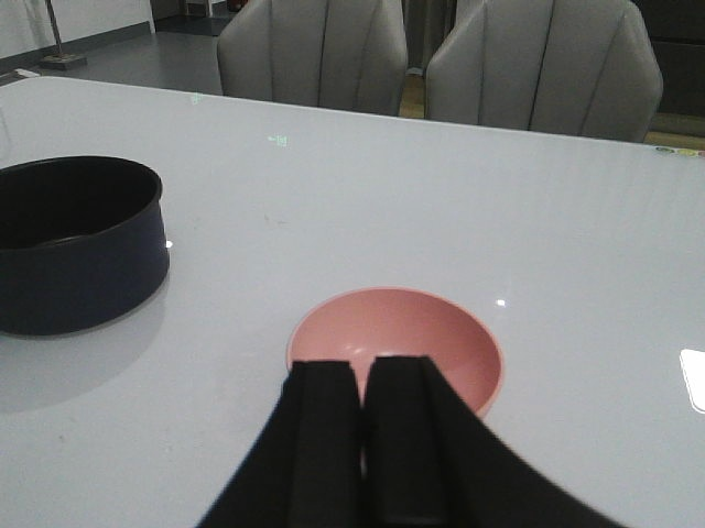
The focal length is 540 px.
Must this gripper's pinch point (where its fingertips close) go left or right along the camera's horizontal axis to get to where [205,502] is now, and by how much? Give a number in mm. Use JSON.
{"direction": "left", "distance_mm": 85}

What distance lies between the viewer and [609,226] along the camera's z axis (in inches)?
23.66

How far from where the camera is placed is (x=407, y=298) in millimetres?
399

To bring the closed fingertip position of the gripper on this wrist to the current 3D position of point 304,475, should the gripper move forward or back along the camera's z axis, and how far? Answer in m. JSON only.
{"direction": "back", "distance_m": 0.040}

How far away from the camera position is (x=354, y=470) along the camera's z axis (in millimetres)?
78

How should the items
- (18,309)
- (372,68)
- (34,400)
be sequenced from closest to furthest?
(34,400), (18,309), (372,68)

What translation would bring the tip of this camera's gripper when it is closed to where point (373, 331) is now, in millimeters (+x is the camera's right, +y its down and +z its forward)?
(15, 27, 280)

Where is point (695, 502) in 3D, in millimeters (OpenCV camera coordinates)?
(203, 147, 319)

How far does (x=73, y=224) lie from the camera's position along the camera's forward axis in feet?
1.78

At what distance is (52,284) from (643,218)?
0.59m

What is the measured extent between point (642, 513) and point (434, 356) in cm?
15.1

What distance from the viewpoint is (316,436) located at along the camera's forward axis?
8.5 cm

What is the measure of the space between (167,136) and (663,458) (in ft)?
2.35

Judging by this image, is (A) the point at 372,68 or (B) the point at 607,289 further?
(A) the point at 372,68

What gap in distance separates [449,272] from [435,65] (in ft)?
2.55

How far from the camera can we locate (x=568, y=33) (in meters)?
1.15

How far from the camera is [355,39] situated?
129.0cm

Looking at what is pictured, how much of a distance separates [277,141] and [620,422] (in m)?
0.59

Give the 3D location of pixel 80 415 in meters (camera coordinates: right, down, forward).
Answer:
(-0.178, 0.109, 0.364)

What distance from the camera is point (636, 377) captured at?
40.5 cm

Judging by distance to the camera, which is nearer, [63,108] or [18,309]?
[18,309]

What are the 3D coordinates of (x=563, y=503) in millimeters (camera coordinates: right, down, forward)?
(27, 32, 69)

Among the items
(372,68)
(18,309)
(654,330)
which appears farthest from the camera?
(372,68)

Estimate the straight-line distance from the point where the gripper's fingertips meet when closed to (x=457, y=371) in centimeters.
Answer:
26.7

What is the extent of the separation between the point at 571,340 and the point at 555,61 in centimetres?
91.9

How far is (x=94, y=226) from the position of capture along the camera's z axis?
55.0 cm
